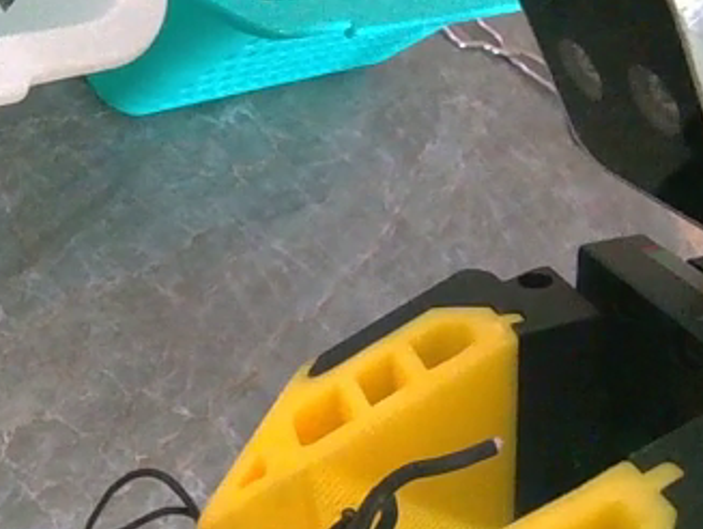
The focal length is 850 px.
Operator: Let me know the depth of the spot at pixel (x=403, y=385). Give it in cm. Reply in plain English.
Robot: It's about 14.2 cm away.
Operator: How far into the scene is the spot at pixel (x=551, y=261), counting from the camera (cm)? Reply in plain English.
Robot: I'd estimate 50.0 cm.
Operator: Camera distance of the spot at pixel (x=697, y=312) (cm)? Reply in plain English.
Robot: The spot at pixel (x=697, y=312) sits about 13.1 cm away.
